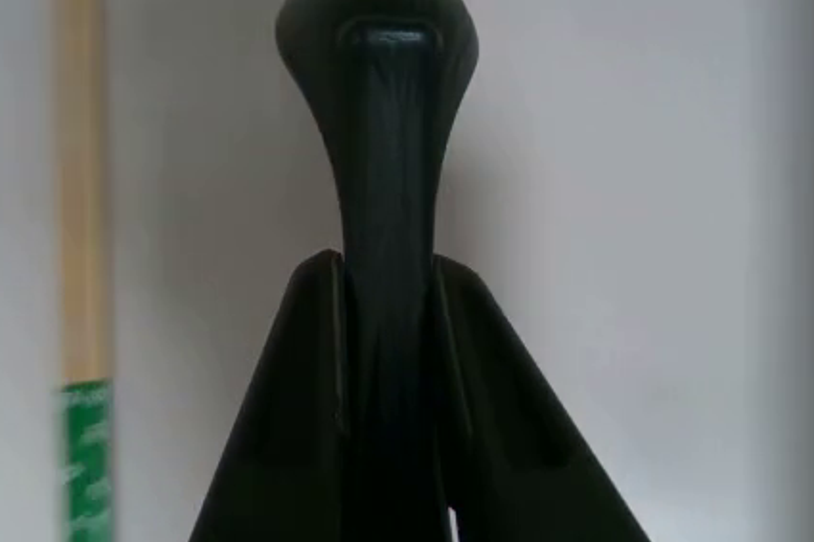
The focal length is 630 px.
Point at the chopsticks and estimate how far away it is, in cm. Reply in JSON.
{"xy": [81, 236], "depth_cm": 17.8}
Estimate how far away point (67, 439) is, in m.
0.179
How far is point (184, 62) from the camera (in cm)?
17.8
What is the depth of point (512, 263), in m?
0.180
